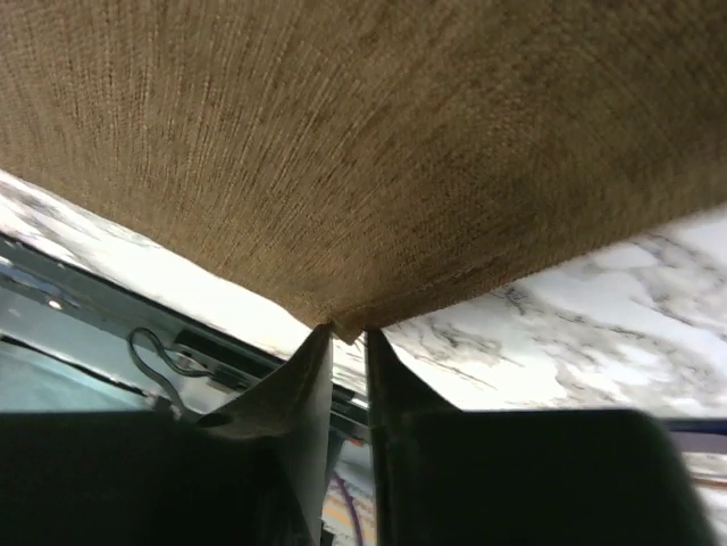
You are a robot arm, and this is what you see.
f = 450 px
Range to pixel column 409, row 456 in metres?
About 0.044 m
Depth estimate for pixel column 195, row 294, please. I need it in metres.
About 0.192 m
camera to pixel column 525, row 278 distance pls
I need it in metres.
About 0.099 m
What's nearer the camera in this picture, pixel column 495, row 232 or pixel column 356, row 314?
Pixel column 495, row 232
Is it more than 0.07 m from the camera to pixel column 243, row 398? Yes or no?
Yes
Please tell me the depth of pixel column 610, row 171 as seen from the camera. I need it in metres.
About 0.062 m
